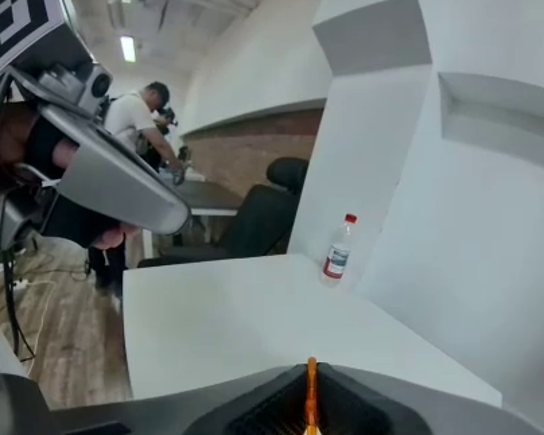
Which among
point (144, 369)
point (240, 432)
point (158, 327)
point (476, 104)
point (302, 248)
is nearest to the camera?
point (240, 432)

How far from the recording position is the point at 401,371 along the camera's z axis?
10.96 inches

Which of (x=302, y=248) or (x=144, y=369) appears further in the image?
(x=302, y=248)

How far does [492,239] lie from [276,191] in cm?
91.7

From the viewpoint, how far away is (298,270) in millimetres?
652

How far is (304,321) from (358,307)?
7.05 inches

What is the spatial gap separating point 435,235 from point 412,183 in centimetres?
17.0

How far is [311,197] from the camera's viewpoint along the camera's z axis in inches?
29.21

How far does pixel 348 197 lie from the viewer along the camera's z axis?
605mm

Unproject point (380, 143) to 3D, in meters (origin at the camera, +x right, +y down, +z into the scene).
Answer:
(0.289, -0.218, 0.517)

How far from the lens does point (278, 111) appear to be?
1.14 m

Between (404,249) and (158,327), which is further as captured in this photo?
(404,249)

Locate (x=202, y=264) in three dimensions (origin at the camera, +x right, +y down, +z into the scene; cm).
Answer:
(-20.8, 13.3, 59.4)

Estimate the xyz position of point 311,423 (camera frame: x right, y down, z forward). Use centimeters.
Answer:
(1.6, 10.5, 7.0)

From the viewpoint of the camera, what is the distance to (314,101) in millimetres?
860

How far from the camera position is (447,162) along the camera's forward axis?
470 millimetres

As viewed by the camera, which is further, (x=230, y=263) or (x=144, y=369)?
(x=230, y=263)

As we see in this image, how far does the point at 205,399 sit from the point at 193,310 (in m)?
0.40

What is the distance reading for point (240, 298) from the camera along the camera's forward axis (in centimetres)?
47.1

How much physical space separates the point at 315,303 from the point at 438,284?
383mm

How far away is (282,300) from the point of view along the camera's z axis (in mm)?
482

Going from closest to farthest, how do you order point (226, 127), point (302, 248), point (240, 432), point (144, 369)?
1. point (240, 432)
2. point (144, 369)
3. point (302, 248)
4. point (226, 127)

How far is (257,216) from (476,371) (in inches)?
44.00
